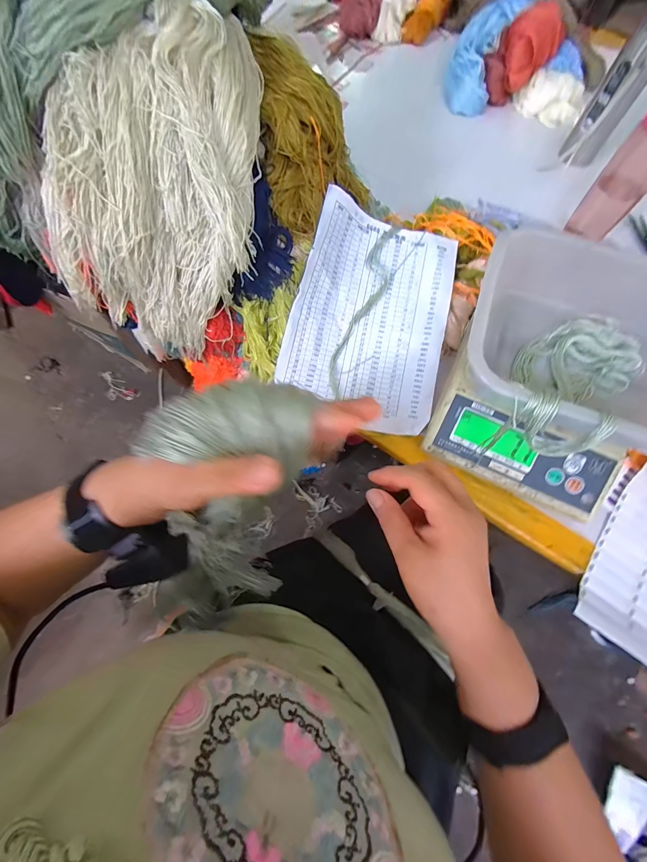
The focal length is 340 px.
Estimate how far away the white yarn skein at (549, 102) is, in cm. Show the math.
Endpoints: (521, 89), (579, 114)
Real span: about 12.5 cm
Span in pixels = sqrt((579 - 521)^2 + (114 - 89)^2) = 63 px
Depth = focal length * real span / span in pixels = 340 * 12.5 / 63 = 67.5 cm
